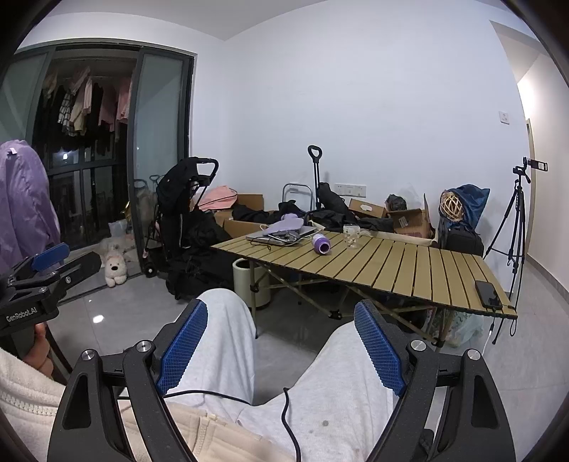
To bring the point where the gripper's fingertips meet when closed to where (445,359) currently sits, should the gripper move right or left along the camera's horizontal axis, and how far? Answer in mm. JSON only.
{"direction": "right", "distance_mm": 67}

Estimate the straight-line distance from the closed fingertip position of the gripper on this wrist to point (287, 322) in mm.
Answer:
1107

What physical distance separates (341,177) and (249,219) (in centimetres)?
75.9

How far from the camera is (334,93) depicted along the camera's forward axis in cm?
139.7

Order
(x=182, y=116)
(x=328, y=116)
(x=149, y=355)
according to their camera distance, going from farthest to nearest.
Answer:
(x=182, y=116) > (x=328, y=116) > (x=149, y=355)

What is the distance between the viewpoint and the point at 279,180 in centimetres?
188.8

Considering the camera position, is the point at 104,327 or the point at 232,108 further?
the point at 232,108

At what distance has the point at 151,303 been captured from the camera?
1.291 m

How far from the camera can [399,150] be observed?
1271 millimetres

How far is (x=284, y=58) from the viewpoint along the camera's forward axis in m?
1.485

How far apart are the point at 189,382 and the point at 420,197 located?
1531mm

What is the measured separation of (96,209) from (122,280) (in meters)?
1.892

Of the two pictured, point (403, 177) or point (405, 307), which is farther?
point (403, 177)

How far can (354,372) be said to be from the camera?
10.70 inches

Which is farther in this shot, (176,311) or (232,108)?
(232,108)

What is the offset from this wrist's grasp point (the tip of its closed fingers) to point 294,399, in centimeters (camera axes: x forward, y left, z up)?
(11.4, -1.8, -18.1)

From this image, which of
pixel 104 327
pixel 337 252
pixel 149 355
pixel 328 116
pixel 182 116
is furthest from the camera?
pixel 182 116

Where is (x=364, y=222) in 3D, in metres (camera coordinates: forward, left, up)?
(1.098, -0.444, 0.098)

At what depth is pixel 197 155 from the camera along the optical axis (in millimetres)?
1969

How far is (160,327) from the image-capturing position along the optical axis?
1.061 metres

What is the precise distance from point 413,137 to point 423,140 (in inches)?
3.18

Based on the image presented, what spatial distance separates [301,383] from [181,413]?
180mm

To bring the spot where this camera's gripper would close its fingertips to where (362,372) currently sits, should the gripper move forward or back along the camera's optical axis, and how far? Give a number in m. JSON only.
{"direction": "forward", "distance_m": 0.139}

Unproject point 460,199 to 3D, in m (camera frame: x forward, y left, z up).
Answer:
(0.982, -1.100, 0.249)

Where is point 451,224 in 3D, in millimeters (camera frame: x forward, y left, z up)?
(1003, -1009, 94)

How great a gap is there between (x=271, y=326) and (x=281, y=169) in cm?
131.2

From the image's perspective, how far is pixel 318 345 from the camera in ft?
3.141
